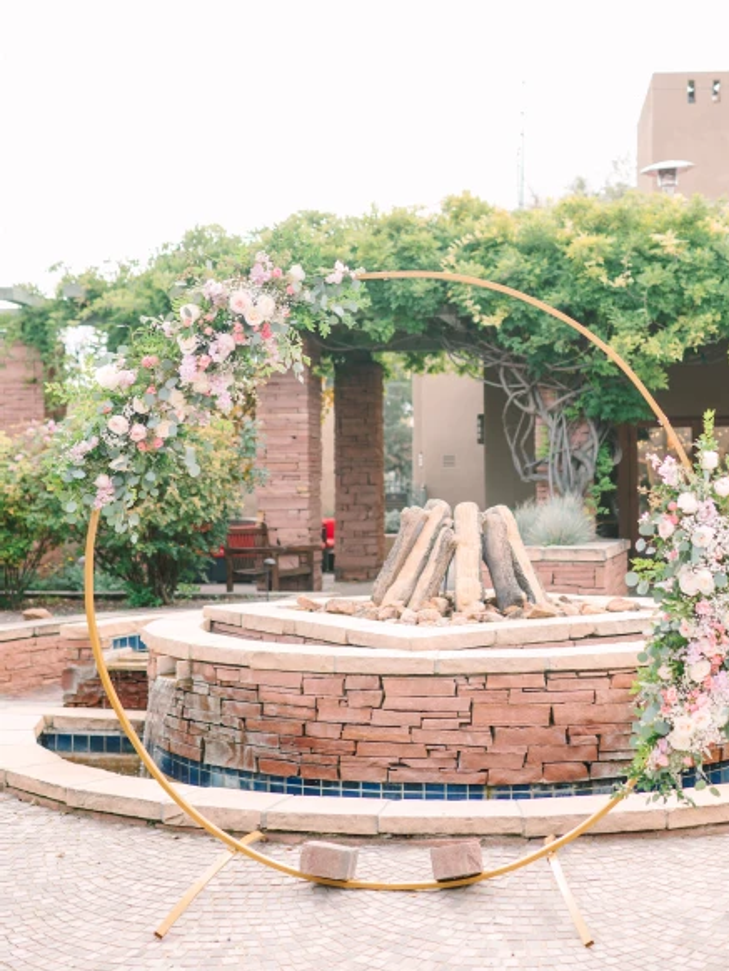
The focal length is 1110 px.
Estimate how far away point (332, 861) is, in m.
3.854
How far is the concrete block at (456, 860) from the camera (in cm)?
383.4
